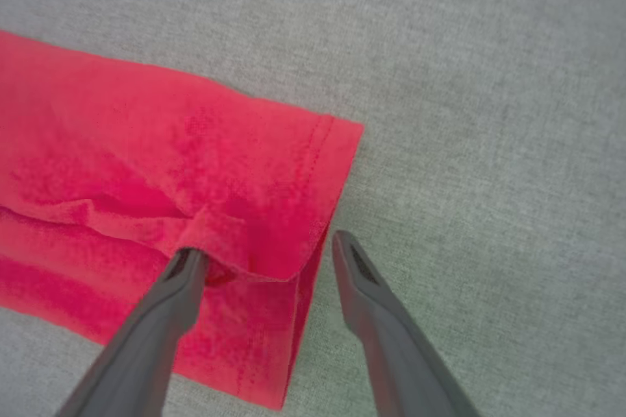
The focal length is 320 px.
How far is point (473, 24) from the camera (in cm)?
13.9
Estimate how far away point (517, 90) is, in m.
0.133
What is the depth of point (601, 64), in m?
0.132
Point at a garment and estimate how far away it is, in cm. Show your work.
Pixel: (55, 161)
Endpoints: (34, 314), (110, 60)
Size in pixels = √((110 - 34)² + (314 - 60)²) = 265 px
Real size ≈ 11.9 cm
Depth = focal length × real size / size in pixels = 320 × 11.9 / 265 = 14.4 cm
